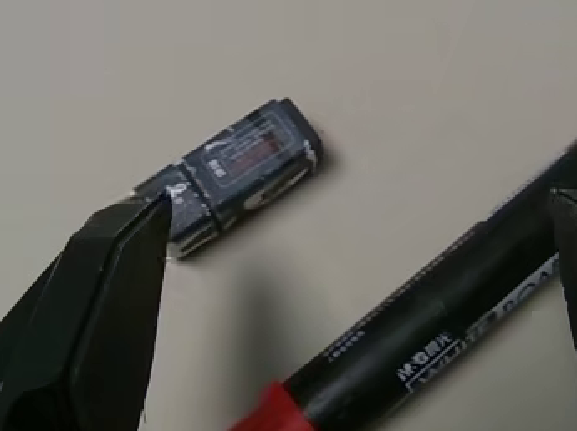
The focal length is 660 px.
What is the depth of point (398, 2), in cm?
16.8
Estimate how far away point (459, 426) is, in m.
0.133
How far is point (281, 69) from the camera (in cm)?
16.3
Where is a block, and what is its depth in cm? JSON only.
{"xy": [243, 164], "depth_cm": 14.8}
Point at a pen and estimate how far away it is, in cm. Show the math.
Location: (452, 309)
Edge pixels: (406, 282), (463, 353)
Apparent span = √((463 - 406)² + (353 - 282)²) = 91 px
Actual span ≈ 1.8 cm
Distance = focal length · actual span / apparent span = 660 · 1.8 / 91 = 13.1 cm
